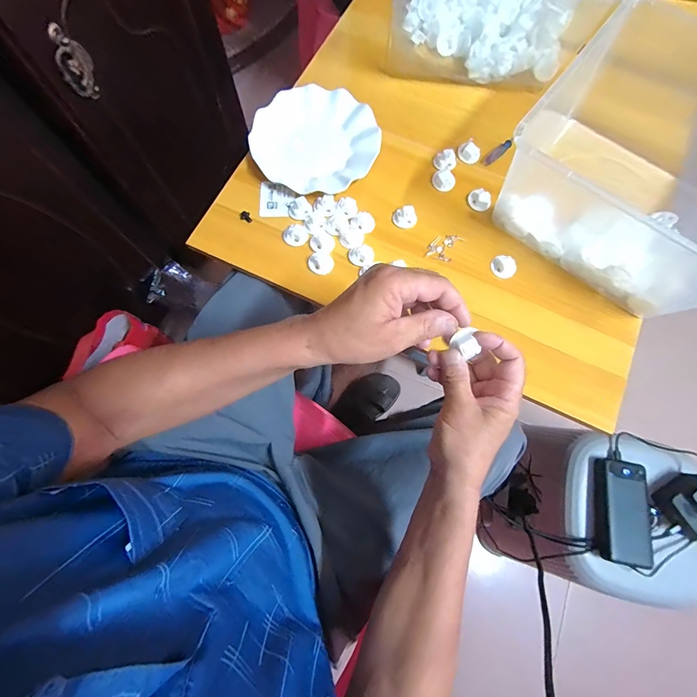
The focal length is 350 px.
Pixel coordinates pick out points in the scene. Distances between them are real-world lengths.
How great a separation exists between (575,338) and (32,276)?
0.958 meters

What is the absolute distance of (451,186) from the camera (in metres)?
0.512

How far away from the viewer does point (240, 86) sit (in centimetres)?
123.1

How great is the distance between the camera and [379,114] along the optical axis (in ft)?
2.075

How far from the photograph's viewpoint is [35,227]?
24.68 inches

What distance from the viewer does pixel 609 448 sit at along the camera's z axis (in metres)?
0.611

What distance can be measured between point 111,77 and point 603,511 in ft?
3.457

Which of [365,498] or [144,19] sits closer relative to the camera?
[365,498]

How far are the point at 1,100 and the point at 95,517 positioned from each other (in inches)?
20.73

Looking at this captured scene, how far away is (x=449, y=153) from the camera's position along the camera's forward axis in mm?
513

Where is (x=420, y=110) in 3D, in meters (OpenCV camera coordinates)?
(0.125, -0.415, 0.616)

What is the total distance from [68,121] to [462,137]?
61.5 centimetres

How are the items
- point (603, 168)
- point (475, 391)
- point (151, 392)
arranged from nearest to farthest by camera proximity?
point (151, 392) → point (475, 391) → point (603, 168)

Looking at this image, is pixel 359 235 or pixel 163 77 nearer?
pixel 359 235

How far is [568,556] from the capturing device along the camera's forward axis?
583mm

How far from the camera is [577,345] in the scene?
0.459 m

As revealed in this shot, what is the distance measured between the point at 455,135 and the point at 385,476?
0.518 meters

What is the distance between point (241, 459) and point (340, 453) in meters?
0.143

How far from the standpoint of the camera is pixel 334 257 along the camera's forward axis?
47.9cm

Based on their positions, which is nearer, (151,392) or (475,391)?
(151,392)

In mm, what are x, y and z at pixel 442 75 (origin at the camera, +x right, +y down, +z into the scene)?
(158, -459, 595)

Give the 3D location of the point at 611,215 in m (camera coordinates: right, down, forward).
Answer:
(0.360, -0.182, 0.485)

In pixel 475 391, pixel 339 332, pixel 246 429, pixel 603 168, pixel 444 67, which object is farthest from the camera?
pixel 444 67
